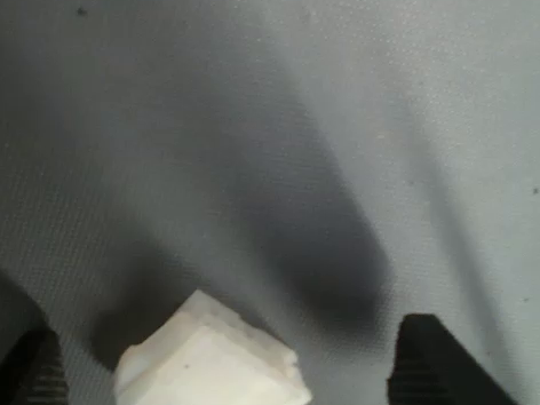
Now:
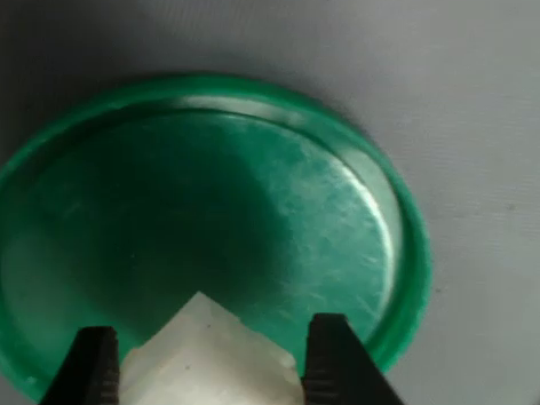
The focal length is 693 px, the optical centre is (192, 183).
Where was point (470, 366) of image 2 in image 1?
out of view
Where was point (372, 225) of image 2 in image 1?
out of view
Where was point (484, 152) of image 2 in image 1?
out of view
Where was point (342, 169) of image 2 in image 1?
out of view
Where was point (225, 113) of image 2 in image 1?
out of view
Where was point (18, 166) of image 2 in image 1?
out of view
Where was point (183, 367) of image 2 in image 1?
moved
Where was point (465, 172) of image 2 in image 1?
out of view
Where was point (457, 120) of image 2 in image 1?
out of view
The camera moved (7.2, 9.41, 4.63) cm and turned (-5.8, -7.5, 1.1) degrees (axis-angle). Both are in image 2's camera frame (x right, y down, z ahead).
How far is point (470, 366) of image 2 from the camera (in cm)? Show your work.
Match in image 1: out of view, so can't triangulate
Depth by eye ≈ 14.8 cm
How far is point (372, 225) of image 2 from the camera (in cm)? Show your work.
Match in image 1: out of view, so can't triangulate
Depth by eye ≈ 12.5 cm
